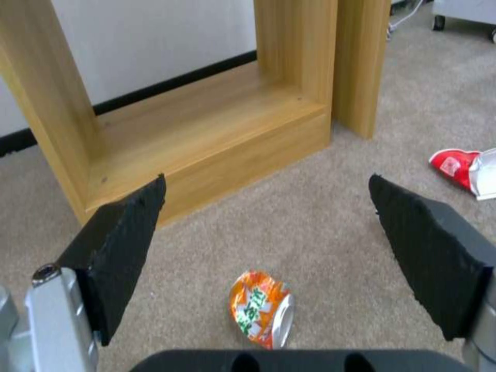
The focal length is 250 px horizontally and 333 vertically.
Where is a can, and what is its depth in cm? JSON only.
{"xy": [262, 309], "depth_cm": 36.2}
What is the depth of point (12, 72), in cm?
34.1
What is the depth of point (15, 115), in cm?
85.4
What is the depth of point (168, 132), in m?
0.617
